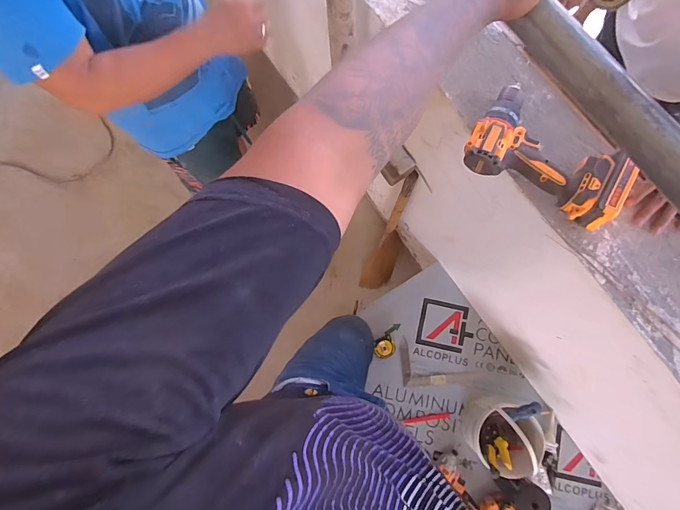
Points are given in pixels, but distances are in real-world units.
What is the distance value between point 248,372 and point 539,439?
979 millimetres

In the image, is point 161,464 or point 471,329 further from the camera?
point 471,329

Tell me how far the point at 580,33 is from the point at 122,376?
47.0 centimetres

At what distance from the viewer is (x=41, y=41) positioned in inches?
23.19

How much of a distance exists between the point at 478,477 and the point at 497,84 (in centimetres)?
107.0

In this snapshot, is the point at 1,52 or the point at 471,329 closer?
the point at 1,52

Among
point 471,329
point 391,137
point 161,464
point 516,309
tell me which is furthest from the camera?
point 471,329

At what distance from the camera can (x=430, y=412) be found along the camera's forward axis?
3.803ft

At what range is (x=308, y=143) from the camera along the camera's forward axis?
0.26m

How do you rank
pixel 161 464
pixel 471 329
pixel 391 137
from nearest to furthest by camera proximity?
pixel 161 464, pixel 391 137, pixel 471 329

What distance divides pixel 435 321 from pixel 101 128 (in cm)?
159.5

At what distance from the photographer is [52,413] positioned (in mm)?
169

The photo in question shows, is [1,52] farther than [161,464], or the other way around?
[1,52]

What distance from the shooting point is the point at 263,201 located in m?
0.24

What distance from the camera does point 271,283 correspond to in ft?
0.78

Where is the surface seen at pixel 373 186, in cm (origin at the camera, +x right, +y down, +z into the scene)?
(13.0, -25.2, 141.5)

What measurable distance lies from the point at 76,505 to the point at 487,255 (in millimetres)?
861

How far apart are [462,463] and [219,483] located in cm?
112.9

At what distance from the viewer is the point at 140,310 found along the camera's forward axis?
19.9cm

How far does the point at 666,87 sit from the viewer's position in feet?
3.00

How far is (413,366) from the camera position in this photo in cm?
118.9

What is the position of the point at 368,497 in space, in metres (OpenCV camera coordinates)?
(0.021, 0.172, 0.272)

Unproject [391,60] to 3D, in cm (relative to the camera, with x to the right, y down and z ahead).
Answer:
(4.2, -15.2, 29.8)
